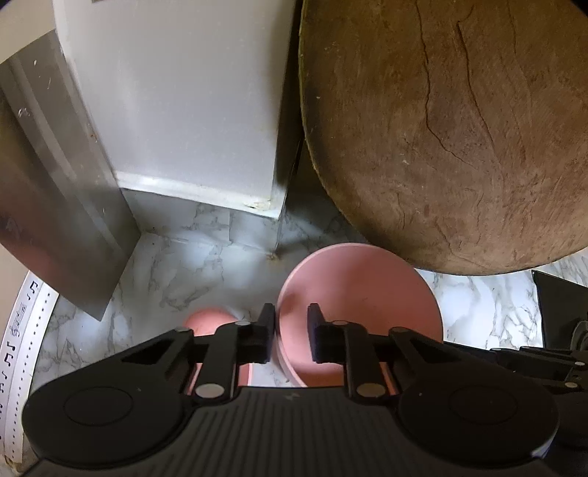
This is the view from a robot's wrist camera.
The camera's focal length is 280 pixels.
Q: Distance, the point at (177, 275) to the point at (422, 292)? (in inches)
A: ~7.4 inches
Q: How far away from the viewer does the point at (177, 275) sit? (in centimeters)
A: About 21.5 centimeters from the camera.
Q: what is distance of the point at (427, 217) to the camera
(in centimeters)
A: Maybe 17.3 centimeters.
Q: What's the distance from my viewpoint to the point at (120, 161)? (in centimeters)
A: It's about 17.6 centimeters away.
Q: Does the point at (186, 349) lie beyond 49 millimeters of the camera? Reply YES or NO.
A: YES
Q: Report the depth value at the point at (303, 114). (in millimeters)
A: Approximately 116 millimeters.
